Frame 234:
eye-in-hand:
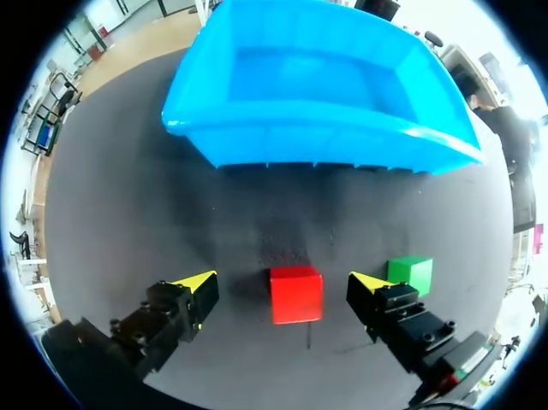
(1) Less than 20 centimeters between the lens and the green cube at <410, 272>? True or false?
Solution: true
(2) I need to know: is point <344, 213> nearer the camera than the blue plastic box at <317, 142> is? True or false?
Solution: false
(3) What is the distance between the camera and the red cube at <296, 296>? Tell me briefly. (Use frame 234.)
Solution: Roughly 9.2 centimeters.
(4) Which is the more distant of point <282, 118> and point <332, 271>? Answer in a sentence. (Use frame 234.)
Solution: The farther one is point <332, 271>.
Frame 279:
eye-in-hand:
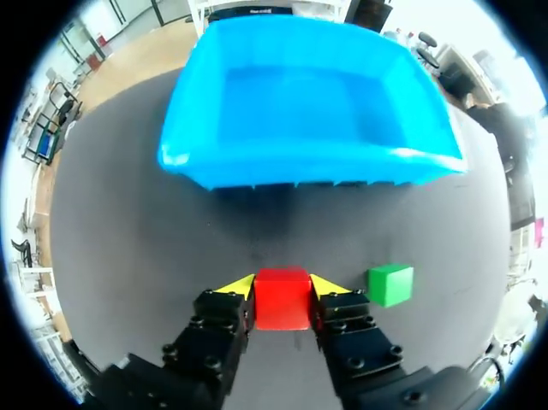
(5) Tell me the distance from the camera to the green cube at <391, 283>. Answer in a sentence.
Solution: I'd say 11.3 centimeters.
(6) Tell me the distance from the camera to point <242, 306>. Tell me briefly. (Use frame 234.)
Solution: Estimated at 11.6 centimeters.
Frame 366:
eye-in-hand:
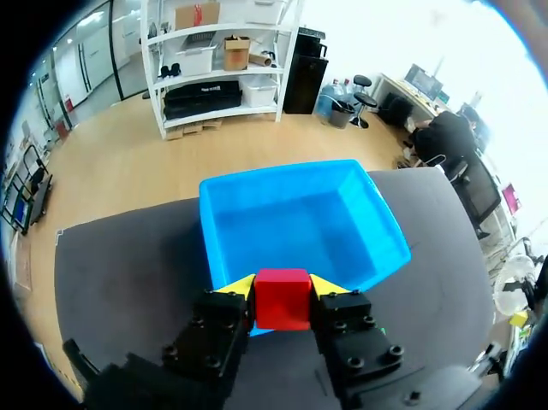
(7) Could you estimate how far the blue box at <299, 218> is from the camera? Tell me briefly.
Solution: Maybe 26.3 centimeters.
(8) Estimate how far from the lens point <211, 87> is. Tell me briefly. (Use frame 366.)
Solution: 126.5 centimeters.
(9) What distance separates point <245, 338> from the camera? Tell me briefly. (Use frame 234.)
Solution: Approximately 11.0 centimeters.
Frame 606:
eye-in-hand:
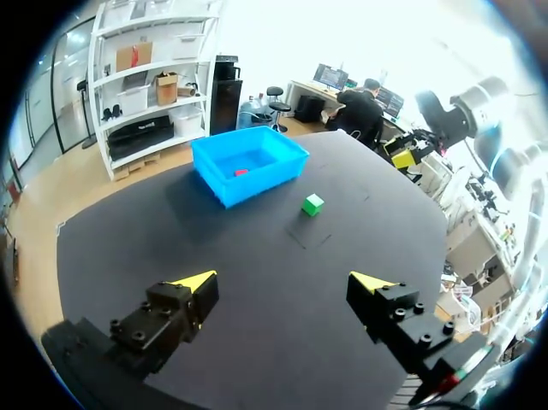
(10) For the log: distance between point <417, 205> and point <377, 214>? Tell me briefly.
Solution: Best guess: 27.1 centimeters.
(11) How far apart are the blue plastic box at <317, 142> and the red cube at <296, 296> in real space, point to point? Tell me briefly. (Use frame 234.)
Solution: Around 8.5 centimeters.
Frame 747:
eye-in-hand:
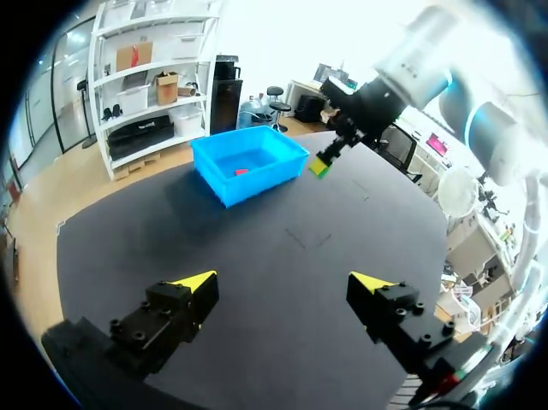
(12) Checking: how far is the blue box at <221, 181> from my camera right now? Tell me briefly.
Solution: Somewhere near 29.6 centimeters.
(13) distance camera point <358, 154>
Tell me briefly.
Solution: 67.9 centimeters, roughly.
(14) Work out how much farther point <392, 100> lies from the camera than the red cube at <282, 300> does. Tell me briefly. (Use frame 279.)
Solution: Approximately 7.6 centimeters.
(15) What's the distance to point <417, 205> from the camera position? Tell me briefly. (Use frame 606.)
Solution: Close to 53.5 centimeters.
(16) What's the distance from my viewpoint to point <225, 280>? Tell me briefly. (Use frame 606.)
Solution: Approximately 24.4 centimeters.
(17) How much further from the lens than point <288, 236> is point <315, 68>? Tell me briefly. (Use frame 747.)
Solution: By about 201.1 centimeters.
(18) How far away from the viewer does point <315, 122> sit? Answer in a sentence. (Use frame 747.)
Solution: It's about 291.8 centimeters away.
